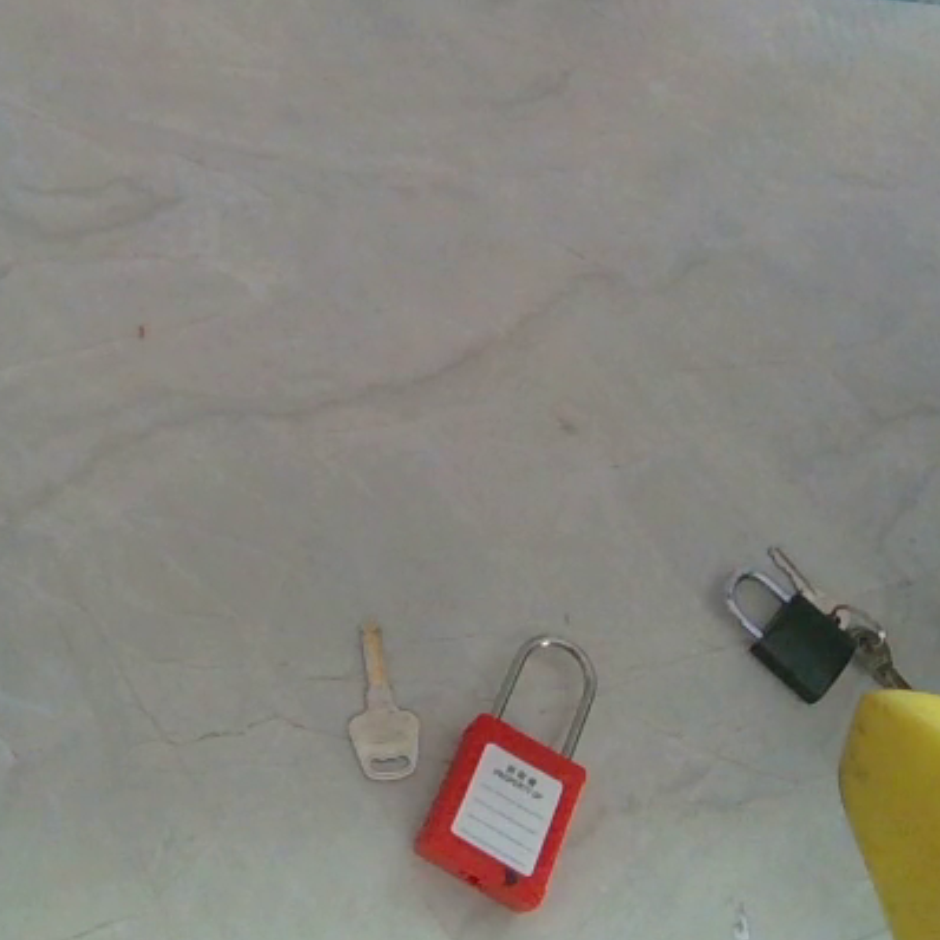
(1) If the red padlock at column 501, row 816 and the small dark padlock at column 804, row 650 swapped places, which one would move leftward in the picture, the red padlock at column 501, row 816 or the small dark padlock at column 804, row 650?
Solution: the small dark padlock
(2) If the small dark padlock at column 804, row 650 were pushed sideways until it fit snugly against the red padlock at column 501, row 816, which way would it travel in the photo, right or left?
Solution: left
(3) Treated as a south-up map, would the small dark padlock at column 804, row 650 lie to the south of the red padlock at column 501, row 816?
Solution: yes
